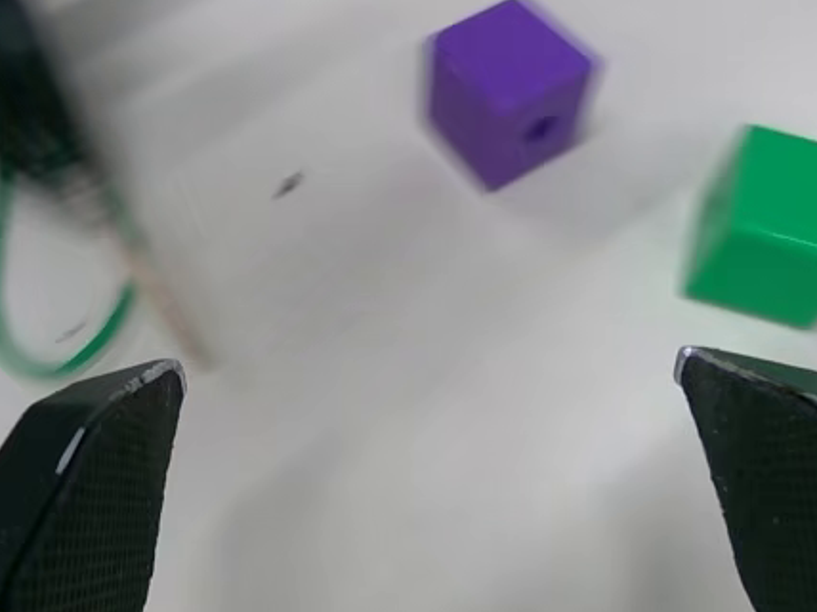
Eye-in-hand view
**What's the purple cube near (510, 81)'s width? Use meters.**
approx. 0.03 m

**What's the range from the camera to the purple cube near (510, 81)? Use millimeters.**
approx. 163 mm

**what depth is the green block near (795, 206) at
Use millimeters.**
approx. 146 mm

